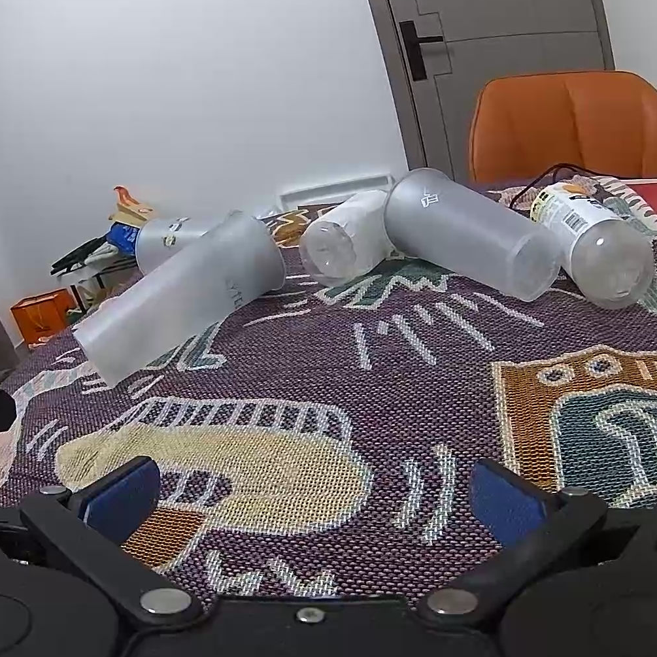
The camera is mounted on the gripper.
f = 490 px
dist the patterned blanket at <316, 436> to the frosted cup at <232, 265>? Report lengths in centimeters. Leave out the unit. 19.7
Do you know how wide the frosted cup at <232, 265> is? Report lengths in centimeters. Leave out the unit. 6.8
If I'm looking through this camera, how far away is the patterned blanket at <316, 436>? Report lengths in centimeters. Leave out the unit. 26.9
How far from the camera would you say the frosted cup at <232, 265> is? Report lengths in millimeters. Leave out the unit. 410
